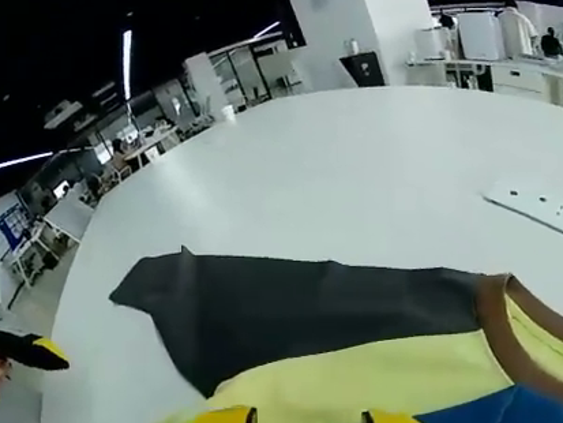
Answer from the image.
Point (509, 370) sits 4 inches from the camera.
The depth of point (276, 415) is 5 inches.
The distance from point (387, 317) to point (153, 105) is 241 inches.
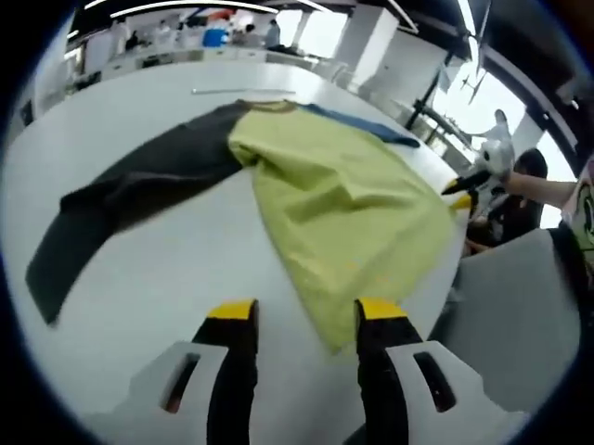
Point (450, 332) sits 6 inches from the camera.
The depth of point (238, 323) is 3 inches.
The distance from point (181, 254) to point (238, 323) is 3 inches.
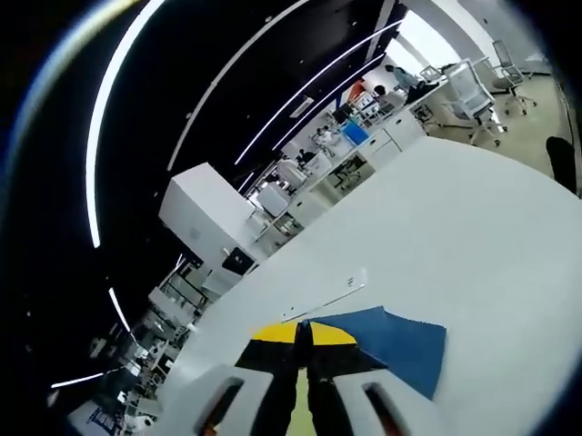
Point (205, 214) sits 103 inches from the camera.
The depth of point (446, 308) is 8 inches.
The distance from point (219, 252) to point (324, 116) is 197 inches.
